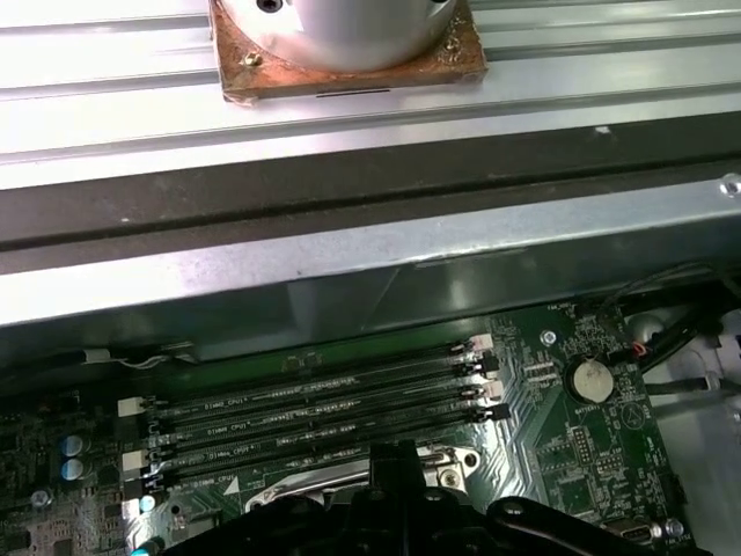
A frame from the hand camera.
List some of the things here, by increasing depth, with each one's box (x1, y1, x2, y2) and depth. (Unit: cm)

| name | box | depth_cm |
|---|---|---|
| green motherboard | [0, 303, 694, 556] | 18.8 |
| black memory slot | [166, 402, 470, 478] | 19.4 |
| black memory slot | [156, 364, 454, 426] | 20.2 |
| black memory slot | [175, 382, 462, 454] | 20.6 |
| silver metal cylinder | [222, 0, 457, 73] | 24.2 |
| copper square plate | [211, 0, 487, 105] | 25.6 |

